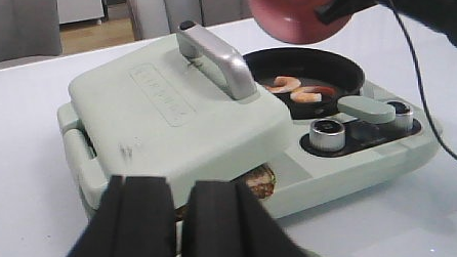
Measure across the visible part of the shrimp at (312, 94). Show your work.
True span ≈ 5.3 cm
Endpoints: (290, 94), (335, 94)
Apparent span = 335 - 290 = 45 px
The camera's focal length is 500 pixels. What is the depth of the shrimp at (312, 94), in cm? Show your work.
Distance from the camera = focal length · true span / apparent span = 500 · 5.3 / 45 = 58.9 cm
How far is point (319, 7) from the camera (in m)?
0.559
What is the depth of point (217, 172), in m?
0.412
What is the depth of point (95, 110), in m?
0.518
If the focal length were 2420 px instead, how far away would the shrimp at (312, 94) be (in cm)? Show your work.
Distance from the camera = focal length · true span / apparent span = 2420 · 5.3 / 45 = 285.0 cm
